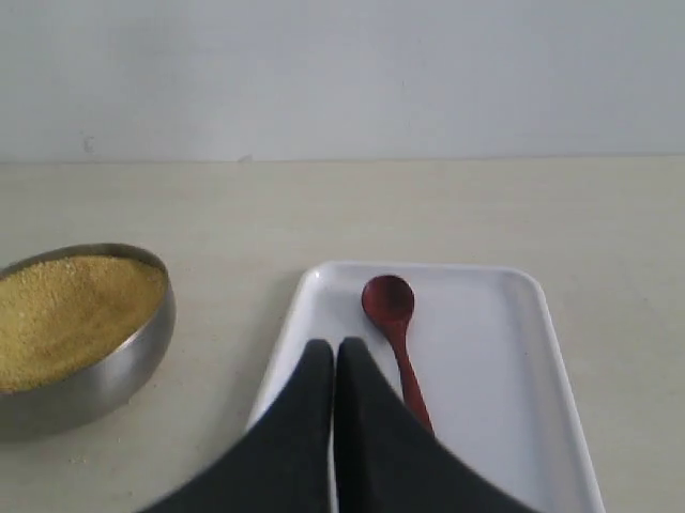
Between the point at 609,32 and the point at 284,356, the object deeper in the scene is the point at 609,32.
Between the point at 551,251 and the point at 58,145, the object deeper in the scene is the point at 58,145.
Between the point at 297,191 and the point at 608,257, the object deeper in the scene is the point at 297,191.
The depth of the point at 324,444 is 3.0 inches.
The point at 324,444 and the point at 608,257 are 18.2 inches apart.
